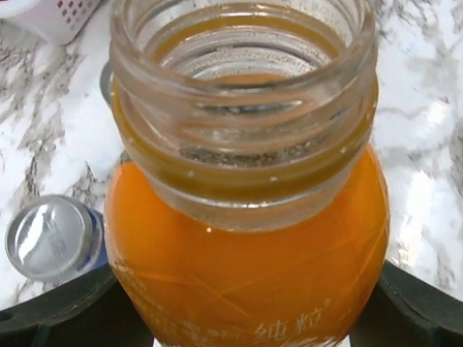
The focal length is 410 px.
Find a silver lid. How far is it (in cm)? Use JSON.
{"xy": [51, 232], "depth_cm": 23.4}
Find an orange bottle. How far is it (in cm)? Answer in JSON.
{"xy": [248, 217], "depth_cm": 6.9}
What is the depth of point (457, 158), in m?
0.387
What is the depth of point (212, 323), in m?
0.077
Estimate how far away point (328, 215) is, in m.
0.076
